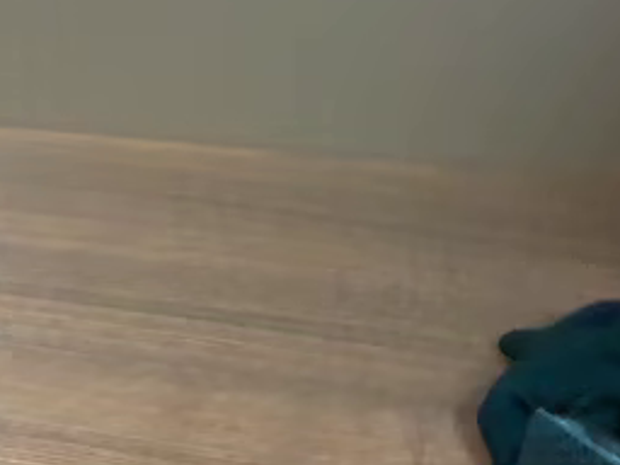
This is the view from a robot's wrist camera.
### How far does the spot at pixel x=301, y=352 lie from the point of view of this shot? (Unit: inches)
16.3 inches.

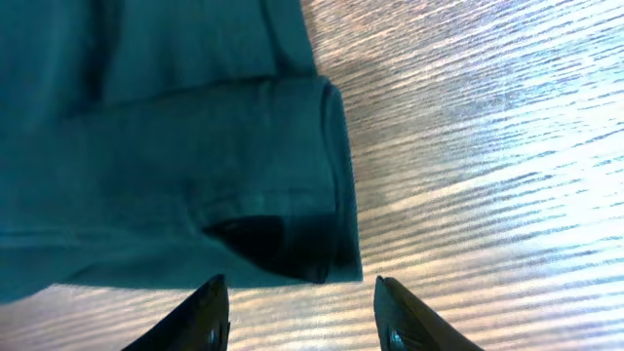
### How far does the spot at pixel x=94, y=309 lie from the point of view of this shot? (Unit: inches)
7.1 inches.

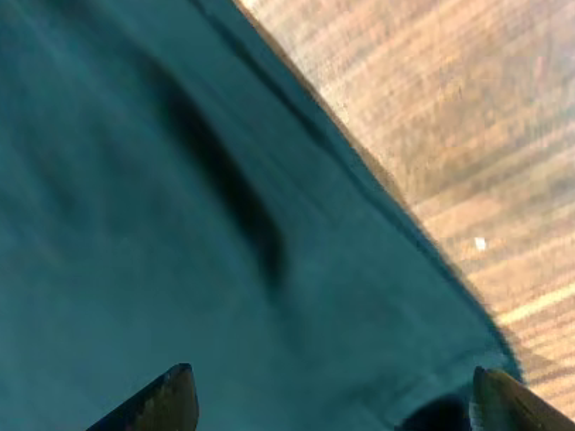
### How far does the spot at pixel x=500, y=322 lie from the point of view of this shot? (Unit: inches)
5.6 inches.

